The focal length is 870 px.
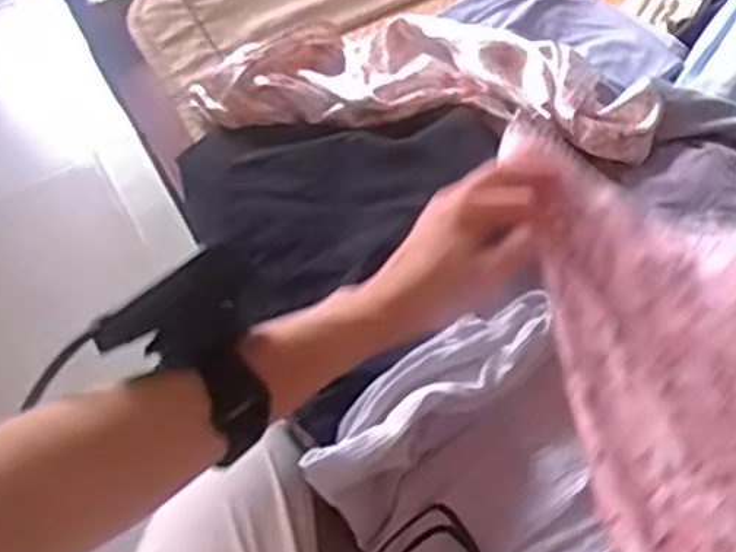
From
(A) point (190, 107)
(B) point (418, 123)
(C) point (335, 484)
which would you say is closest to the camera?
(C) point (335, 484)

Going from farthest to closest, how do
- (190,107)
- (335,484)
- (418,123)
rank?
(190,107) > (418,123) > (335,484)

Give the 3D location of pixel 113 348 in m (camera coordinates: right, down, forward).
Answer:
(-0.110, 0.031, 0.438)

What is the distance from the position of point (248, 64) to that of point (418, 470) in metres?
0.395

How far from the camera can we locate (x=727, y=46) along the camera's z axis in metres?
0.696

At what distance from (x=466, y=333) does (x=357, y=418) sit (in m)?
0.096

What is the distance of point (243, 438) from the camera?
1.488 ft

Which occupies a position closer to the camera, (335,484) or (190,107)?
(335,484)

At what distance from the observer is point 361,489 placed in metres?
0.606

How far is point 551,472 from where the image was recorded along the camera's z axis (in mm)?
608

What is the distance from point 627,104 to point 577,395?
0.347 metres

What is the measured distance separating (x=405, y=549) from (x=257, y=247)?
0.876 feet

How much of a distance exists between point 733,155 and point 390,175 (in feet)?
0.950

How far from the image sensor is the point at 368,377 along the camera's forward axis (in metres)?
0.635

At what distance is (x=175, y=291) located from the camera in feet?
1.470

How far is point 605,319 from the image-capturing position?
47.5 centimetres

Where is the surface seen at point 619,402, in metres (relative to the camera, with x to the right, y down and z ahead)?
(0.134, 0.068, 0.453)

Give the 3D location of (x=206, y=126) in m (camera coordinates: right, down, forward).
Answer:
(-0.138, -0.136, 0.824)

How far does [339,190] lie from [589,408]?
367 mm

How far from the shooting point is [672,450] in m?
0.438

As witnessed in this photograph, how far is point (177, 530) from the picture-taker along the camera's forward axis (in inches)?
24.20

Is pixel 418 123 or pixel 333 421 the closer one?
pixel 333 421
